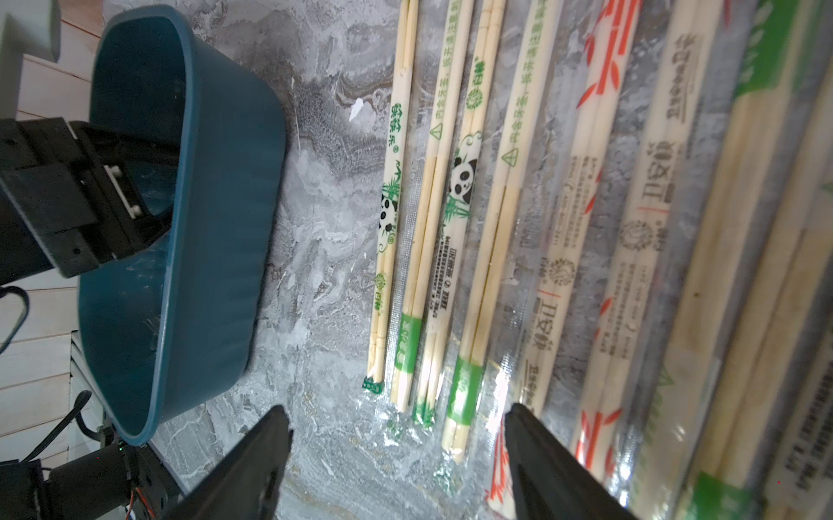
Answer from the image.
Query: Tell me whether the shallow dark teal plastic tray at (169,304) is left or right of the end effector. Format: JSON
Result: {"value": "left"}
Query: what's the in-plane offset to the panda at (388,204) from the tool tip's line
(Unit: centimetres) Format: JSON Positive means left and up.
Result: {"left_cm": 0.7, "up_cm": 4.3}
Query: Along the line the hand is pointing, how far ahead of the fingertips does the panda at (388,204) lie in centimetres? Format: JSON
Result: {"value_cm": 8.4}
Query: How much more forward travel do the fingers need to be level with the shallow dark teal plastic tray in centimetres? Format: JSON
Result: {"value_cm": 6.0}
